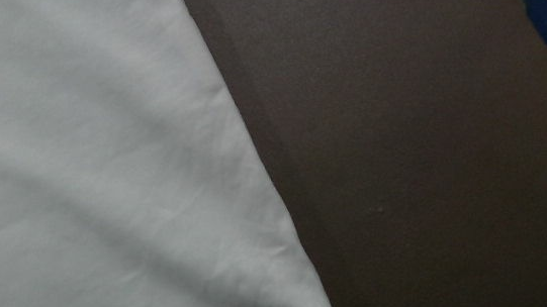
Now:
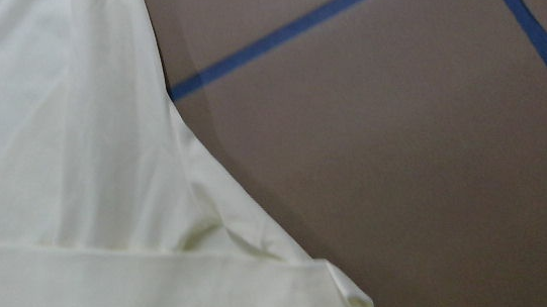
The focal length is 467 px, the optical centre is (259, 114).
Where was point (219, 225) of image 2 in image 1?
out of view
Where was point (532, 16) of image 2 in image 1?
out of view
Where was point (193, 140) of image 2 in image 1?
out of view
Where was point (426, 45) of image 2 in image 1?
out of view
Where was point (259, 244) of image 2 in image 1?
out of view
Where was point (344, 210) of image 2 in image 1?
out of view
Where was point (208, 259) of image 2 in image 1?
out of view
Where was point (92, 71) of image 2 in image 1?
out of view
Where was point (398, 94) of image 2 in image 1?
out of view
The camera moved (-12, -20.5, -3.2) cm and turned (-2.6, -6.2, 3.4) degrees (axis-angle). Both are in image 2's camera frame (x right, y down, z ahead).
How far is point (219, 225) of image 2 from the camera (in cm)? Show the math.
In image 1: out of view, so can't triangulate
Estimated depth: about 27.6 cm
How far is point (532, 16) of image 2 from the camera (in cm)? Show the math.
In image 1: out of view, so can't triangulate
Estimated depth: about 26.4 cm
